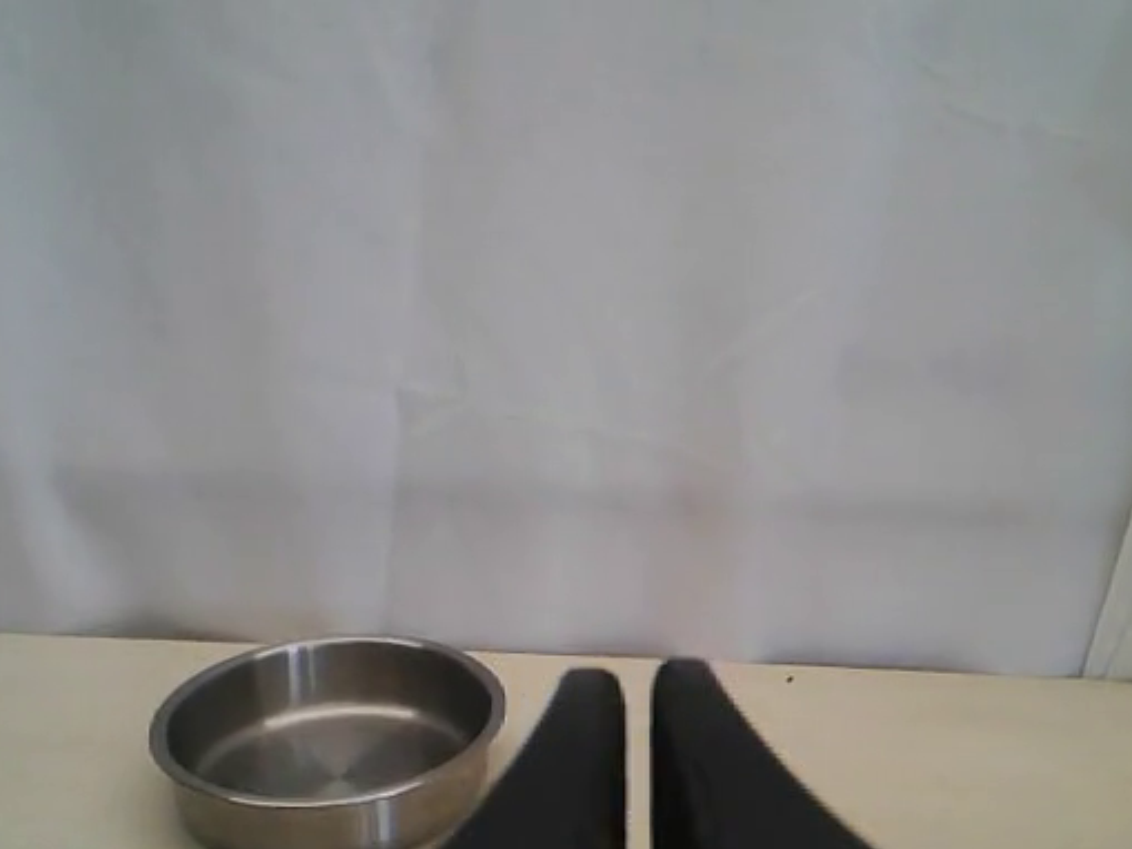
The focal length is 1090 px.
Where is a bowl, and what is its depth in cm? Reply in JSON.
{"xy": [332, 750], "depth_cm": 61.6}
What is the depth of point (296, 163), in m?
0.64
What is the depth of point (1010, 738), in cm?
65.8
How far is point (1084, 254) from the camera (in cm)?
63.7
